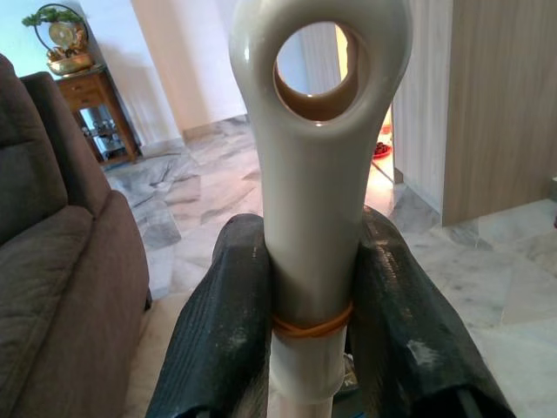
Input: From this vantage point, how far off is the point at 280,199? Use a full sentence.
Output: The point at 280,199 has a depth from the camera of 6.6 centimetres.
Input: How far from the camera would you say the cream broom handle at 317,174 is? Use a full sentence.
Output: From where the picture was taken, the cream broom handle at 317,174 is about 6.1 centimetres away.
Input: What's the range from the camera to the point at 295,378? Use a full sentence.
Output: The camera is separated from the point at 295,378 by 9.6 centimetres.
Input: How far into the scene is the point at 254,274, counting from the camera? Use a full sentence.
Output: From the lens, the point at 254,274 is about 6.6 centimetres away.
